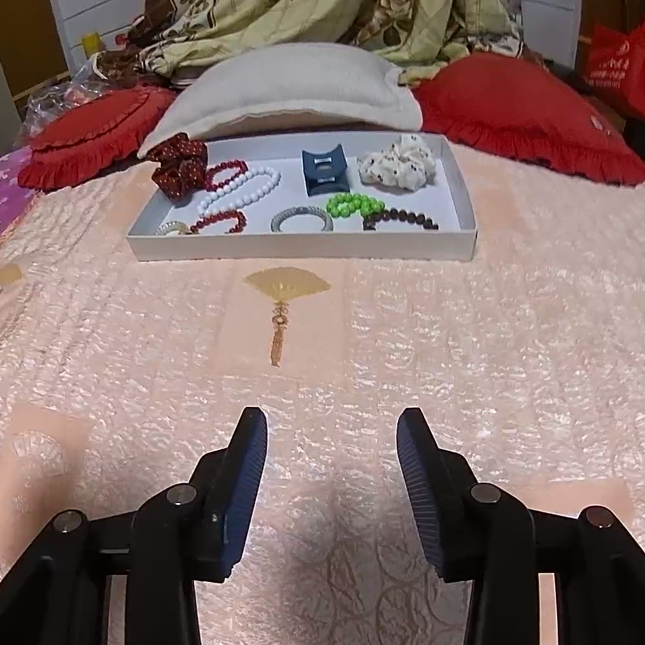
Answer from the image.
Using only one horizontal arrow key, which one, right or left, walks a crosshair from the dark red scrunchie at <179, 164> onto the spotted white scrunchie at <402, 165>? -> Right.
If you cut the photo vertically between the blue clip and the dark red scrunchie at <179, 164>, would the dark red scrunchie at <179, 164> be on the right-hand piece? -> No.
